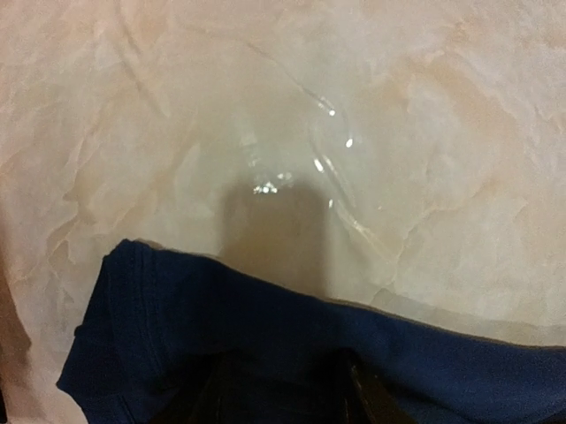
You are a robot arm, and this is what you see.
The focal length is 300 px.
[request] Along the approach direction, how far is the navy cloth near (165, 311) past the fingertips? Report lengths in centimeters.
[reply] 1.0 centimeters
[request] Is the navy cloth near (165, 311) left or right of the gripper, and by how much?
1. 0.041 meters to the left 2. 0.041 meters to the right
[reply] 1
